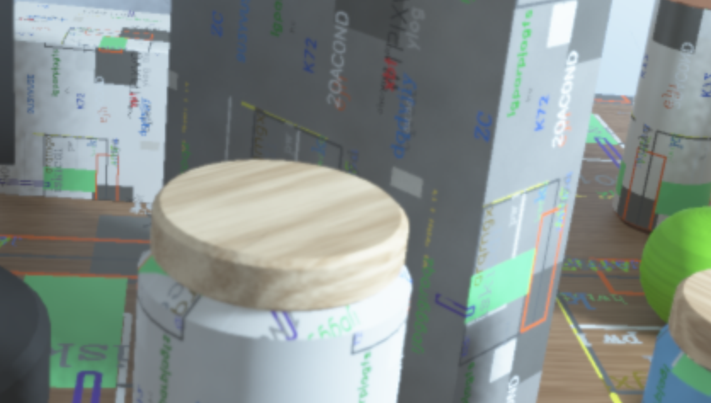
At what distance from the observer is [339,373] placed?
311mm

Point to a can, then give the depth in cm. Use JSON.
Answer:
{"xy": [682, 101], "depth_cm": 62.1}

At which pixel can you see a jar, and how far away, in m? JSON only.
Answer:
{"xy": [264, 388], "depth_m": 0.306}

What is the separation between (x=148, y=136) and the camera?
61.1cm

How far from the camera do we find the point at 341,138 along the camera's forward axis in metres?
0.434

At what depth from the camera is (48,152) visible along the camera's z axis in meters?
0.611

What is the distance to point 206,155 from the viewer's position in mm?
488

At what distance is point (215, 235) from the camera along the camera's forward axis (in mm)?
305

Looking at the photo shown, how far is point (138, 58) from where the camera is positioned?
595mm

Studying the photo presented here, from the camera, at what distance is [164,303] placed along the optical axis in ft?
1.020
